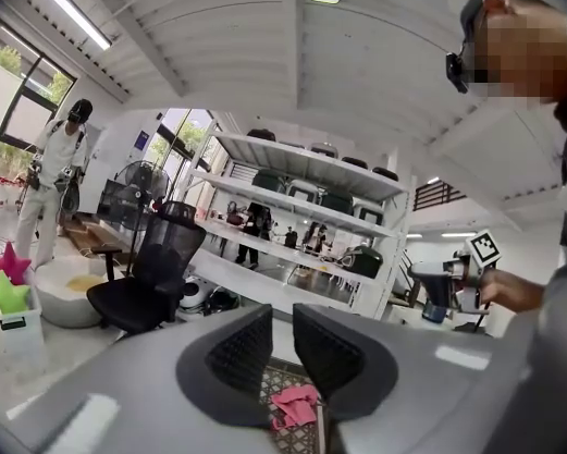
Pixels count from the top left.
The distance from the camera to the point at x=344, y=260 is 1.4 m.
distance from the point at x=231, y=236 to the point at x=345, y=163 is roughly 1.1 m
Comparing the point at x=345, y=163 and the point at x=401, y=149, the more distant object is the point at x=401, y=149.
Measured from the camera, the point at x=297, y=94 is 1.6 m away.
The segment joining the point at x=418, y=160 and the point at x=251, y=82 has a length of 2.5 m.
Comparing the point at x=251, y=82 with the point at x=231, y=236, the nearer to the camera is the point at x=231, y=236.
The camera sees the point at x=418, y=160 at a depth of 1.8 m.
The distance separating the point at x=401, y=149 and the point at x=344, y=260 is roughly 1.7 m.
